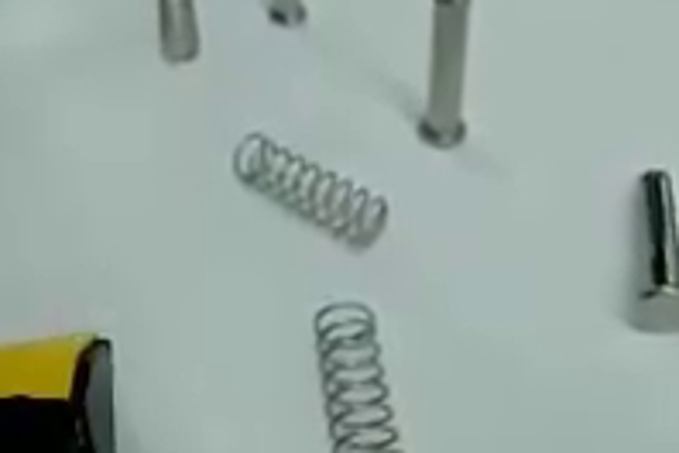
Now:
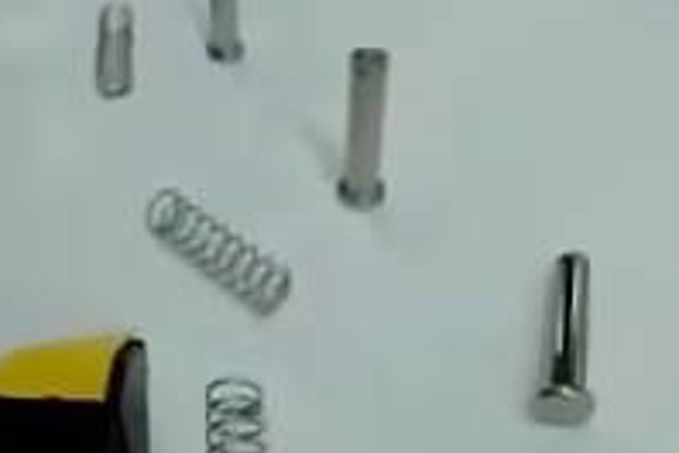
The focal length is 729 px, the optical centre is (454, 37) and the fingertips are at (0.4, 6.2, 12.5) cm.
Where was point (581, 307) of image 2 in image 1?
[671, 216]
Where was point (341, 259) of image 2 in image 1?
[430, 193]
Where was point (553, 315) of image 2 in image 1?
[643, 226]
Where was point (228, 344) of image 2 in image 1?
[328, 277]
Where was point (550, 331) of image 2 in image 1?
[642, 240]
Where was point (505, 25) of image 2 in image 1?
out of view
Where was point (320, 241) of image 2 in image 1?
[407, 178]
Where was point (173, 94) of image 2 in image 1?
[237, 58]
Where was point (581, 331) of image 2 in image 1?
[674, 237]
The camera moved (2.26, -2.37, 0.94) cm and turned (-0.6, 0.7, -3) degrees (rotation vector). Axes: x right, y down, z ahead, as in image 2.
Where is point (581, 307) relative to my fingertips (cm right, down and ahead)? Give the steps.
Match in image 1: (671, 216)
Lens distortion: large, but it mostly cancels out here
Corrected for the turn = (671, 216) rotated by (0.6, -0.7, 3) degrees = (651, 218)
Parallax in y = 218 − 307 = -89 px
Pixels from centre = 218 − 37 = 181 px
Depth = (focal length × move down − pixels from centre × move ahead) / parallax = (729 × (-2.37) − 181 × 0.94) / (-89) = (-1727.73 − 170.14) / (-89) = -1897.87 / (-89) = 21.3 cm
Right of the camera ≈ 3.9 cm
Down from the camera ≈ 8.4 cm
From the fingertips = (right, down, depth) − fingertips = (3.9, 8.4, 21.3) − (0.4, 6.2, 12.5) = (3.5, 2.2, 8.8) cm
Between the fingers? no
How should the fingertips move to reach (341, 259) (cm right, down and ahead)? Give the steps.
Match in image 1: (430, 193)
Lens distortion: too large to triangulate
Depth ≈ 22.3 cm
Right of the camera ≈ -3.6 cm
Down from the camera ≈ 7.1 cm
From the fingertips = (right, down, depth) − fingertips = (-3.6, 7.1, 22.3) − (0.4, 6.2, 12.5) = (-4.0, 0.9, 9.8) cm
Between the fingers? no
